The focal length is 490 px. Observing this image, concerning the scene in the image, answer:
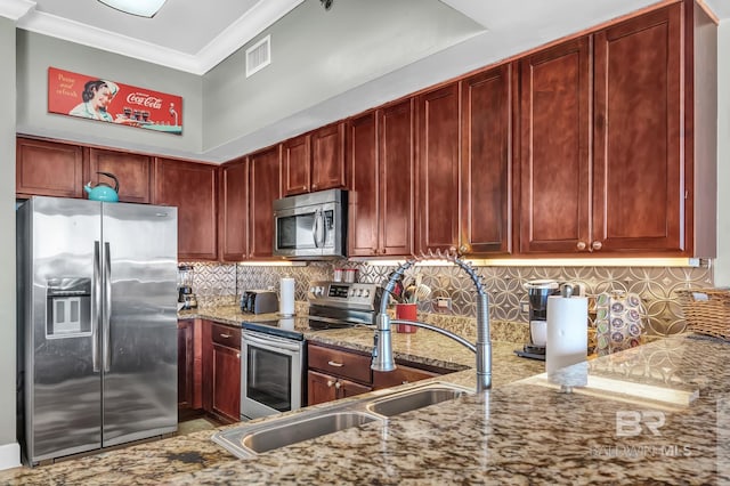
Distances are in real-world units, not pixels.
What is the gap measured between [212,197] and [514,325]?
3.12 m

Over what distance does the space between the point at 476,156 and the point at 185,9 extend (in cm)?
225

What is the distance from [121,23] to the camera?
11.5 feet

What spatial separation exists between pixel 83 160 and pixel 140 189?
48cm

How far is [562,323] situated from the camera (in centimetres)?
164

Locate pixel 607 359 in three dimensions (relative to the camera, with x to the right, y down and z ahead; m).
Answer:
(0.74, 0.36, 1.49)

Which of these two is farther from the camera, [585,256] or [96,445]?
[96,445]

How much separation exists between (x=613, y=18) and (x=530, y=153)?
0.59 meters

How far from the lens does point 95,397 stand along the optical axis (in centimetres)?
325

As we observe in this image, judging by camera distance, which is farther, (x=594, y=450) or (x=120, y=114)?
(x=120, y=114)

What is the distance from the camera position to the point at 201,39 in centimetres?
373

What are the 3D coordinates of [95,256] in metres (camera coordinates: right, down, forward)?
(-1.81, 0.09, 3.26)

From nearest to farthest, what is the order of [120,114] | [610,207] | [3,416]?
[610,207] → [3,416] → [120,114]

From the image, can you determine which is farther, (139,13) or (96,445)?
(96,445)

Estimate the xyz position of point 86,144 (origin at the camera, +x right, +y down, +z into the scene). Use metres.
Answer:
(-2.19, -0.78, 3.82)

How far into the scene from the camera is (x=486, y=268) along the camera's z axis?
8.89 ft

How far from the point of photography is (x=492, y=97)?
2340mm

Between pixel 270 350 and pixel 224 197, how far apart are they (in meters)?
2.00

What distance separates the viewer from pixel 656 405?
99 centimetres

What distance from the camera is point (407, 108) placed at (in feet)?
9.12

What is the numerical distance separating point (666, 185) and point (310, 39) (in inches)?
84.2

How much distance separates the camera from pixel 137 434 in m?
3.43

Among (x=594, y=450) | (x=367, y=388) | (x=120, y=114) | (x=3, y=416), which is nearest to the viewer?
(x=594, y=450)
